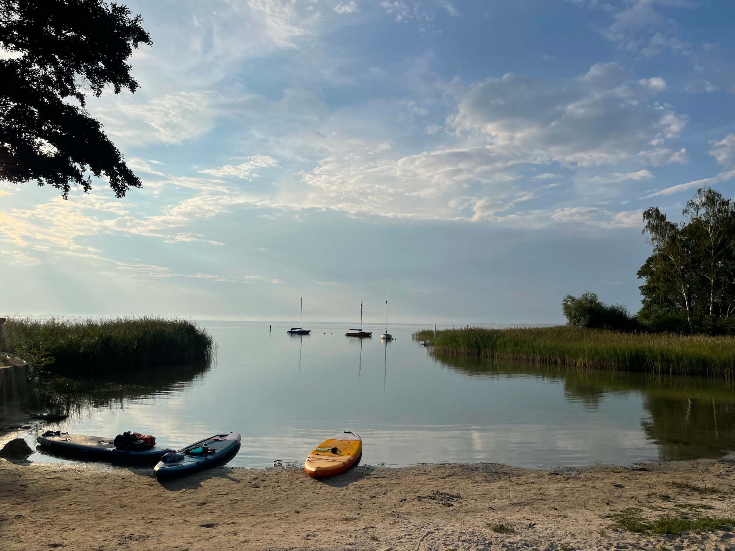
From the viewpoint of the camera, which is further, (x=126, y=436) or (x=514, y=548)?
(x=126, y=436)

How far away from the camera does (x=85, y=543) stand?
16.8 ft

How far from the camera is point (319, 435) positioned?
1238 cm

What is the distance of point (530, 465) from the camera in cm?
950

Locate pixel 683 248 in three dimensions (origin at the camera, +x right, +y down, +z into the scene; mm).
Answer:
(25922, -2214, 39875)

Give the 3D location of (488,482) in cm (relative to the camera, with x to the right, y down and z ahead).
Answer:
(198, 337, 793)

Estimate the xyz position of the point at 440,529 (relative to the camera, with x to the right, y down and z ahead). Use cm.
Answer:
(80, 279, 534)

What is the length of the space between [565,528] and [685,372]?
23.6 metres

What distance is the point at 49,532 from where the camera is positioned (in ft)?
18.1

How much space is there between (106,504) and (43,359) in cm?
1313

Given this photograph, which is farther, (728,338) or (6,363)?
(728,338)

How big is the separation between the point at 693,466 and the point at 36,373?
19.9 m

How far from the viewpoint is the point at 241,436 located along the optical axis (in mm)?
12281

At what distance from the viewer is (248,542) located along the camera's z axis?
5109 millimetres

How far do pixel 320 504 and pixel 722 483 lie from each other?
6.24m

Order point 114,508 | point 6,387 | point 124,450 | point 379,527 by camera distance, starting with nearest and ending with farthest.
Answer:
1. point 379,527
2. point 114,508
3. point 124,450
4. point 6,387

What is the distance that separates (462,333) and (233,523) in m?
34.7

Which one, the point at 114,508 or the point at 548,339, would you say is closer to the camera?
the point at 114,508

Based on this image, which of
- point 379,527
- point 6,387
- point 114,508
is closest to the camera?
point 379,527

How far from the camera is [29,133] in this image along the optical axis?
1136 cm

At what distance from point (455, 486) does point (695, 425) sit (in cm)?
942

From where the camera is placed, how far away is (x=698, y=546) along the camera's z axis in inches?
184

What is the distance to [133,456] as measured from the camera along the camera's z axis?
933 centimetres
